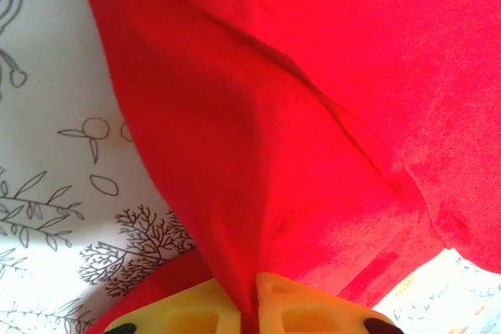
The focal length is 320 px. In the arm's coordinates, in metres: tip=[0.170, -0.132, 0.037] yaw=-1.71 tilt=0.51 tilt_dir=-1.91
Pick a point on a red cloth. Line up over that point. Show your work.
Red cloth: pixel (328, 169)
Going straight down, the gripper lands at: (212, 229)
Error right in the image ≈ 0.045 m
Error up in the image ≈ 0.014 m
Image right, in the arm's axes = (cos(yaw), sin(yaw)) = (cos(-1.71), sin(-1.71)) = (-0.139, -0.990)
Image up, in the arm's axes = (-sin(yaw), cos(yaw)) = (0.990, -0.139)
Move = error right * image right + error up * image up = 0.045 * (-0.139, -0.990) + 0.014 * (0.990, -0.139) = (0.008, -0.046) m
New position = tip + move = (0.170, -0.132) + (0.008, -0.046) = (0.178, -0.178) m
Distance to move = sqrt(0.008^2 + (-0.046)^2) = 0.047 m
Already lined up (within 0.02 m)? 0.047 >= 0.02, so no
